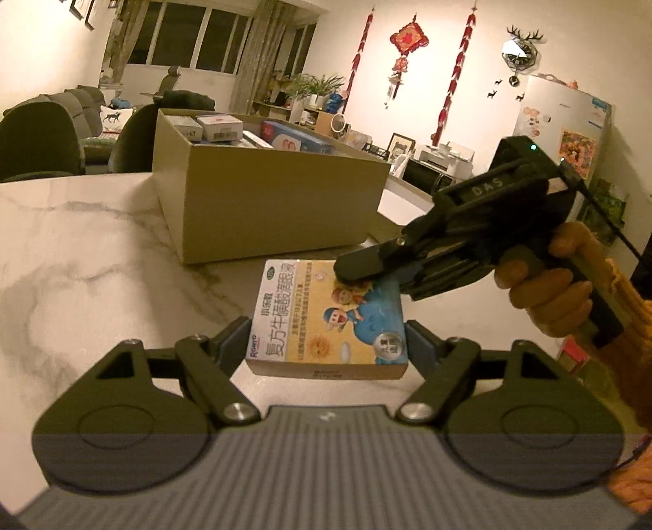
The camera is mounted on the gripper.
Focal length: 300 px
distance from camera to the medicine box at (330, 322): 14.0 cm.
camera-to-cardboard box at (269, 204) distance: 26.3 cm.
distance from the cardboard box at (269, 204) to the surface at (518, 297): 21.7 cm.
